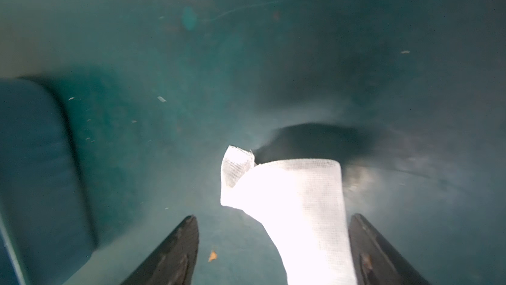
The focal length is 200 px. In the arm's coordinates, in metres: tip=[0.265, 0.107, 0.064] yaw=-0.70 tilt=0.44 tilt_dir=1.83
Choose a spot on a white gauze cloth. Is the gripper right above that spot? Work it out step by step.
White gauze cloth: pixel (288, 214)
Where the gripper would land: (285, 199)
Offset right in the image ≈ 0.003 m
Offset up in the image ≈ -0.008 m
Image right, in the arm's axes = (cos(yaw), sin(yaw)) = (cos(-0.70), sin(-0.70)) = (0.765, -0.644)
Image up, in the arm's axes = (-sin(yaw), cos(yaw)) = (0.644, 0.765)
Move = offset right * image right + offset up * image up = 0.003 * (0.765, -0.644) + (-0.008) * (0.644, 0.765) = (-0.003, -0.008) m
Goal = tip + move = (0.265, 0.107) + (-0.003, -0.008) = (0.262, 0.099) m
Distance to move = sqrt((-0.003)^2 + (-0.008)^2) = 0.009 m
Lined up (within 0.02 m)? 0.009 < 0.02, so yes
